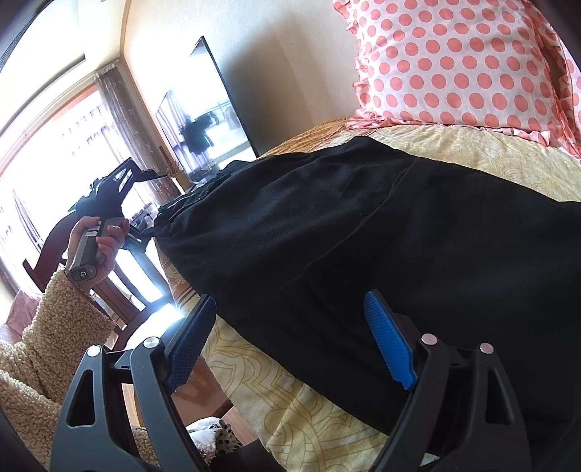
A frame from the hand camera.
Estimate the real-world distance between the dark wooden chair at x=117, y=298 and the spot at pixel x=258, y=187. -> 25.0 inches
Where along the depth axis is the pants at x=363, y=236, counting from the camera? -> 5.7 inches
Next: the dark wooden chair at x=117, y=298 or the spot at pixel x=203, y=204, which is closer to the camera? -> the spot at pixel x=203, y=204
